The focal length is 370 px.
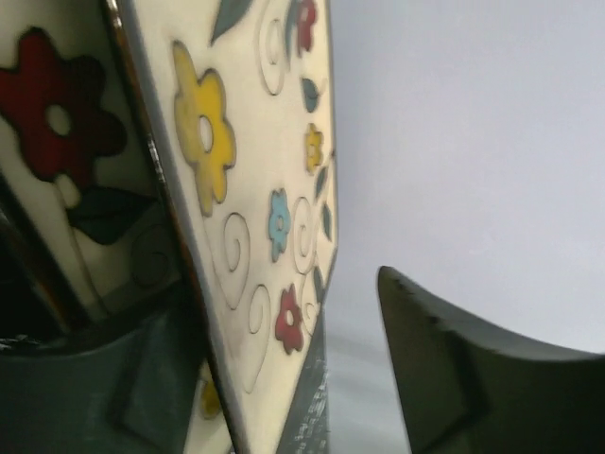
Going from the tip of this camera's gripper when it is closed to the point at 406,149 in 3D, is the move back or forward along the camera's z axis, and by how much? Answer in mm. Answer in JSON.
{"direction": "forward", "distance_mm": 166}

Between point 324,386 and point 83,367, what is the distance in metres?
0.418

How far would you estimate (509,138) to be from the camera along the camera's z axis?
0.924 feet

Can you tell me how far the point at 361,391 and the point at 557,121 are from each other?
343mm

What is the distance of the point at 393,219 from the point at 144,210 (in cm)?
25.6

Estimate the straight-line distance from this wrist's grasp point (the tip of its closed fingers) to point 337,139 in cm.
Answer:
21.4

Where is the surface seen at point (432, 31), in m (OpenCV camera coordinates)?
(0.097, -0.149, 0.275)

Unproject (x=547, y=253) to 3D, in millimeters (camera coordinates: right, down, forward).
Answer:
(202, 19, 303)

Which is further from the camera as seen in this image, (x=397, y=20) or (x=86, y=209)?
(x=397, y=20)

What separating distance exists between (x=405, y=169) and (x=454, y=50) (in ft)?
0.321

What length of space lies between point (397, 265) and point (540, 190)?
13.6 cm

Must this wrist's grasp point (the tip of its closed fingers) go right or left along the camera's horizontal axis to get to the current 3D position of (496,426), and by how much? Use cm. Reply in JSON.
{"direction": "right", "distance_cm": 3.7}

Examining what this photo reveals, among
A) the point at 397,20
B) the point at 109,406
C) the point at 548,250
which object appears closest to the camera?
the point at 109,406

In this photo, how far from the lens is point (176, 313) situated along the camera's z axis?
4.10 inches

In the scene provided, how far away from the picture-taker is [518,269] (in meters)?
0.317

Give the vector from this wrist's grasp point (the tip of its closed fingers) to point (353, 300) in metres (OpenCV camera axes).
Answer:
(0.054, 0.055, 0.246)

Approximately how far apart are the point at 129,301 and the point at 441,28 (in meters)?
0.280

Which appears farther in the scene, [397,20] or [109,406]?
[397,20]

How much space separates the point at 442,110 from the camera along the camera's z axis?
0.292 metres

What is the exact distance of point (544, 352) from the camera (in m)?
0.065

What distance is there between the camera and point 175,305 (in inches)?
4.06

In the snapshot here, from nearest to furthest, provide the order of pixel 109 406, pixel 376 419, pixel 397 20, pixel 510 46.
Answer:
pixel 109 406 < pixel 510 46 < pixel 397 20 < pixel 376 419

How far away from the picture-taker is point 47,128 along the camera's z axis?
0.304 feet

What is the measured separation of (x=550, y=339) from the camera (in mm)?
329

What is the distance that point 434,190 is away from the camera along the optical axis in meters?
0.319

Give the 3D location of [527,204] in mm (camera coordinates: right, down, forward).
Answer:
(180, -21, 294)

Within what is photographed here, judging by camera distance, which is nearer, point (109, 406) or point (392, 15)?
point (109, 406)
